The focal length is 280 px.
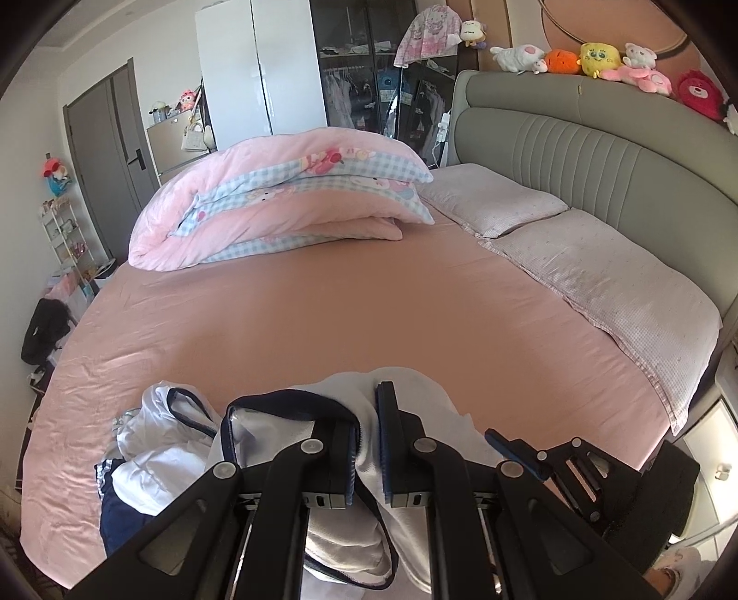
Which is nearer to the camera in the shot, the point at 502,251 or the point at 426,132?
the point at 502,251

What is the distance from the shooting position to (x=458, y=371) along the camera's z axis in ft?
1.46

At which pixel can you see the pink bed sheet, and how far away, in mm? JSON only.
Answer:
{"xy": [323, 300], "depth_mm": 628}

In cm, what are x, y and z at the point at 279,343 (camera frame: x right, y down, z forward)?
(-16.9, 5.5, 54.1)

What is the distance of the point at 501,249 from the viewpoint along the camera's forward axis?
0.71 m

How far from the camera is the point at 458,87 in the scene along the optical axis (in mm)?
1096

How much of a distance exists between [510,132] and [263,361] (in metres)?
1.25

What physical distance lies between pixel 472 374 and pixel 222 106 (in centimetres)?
208.4

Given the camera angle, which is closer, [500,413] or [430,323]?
[500,413]

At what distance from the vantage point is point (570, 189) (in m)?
0.72

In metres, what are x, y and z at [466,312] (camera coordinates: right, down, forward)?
(0.206, -0.005, 0.550)

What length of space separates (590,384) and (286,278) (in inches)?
28.53

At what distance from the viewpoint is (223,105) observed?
1332 millimetres

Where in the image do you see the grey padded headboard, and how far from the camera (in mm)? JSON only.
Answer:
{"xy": [577, 139], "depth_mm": 626}

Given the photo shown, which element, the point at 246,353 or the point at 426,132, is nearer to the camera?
the point at 246,353

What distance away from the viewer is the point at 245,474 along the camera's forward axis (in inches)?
2.66

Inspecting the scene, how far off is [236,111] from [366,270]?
1673mm

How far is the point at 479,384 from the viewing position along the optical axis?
41.9cm

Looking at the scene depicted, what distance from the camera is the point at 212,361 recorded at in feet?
1.70
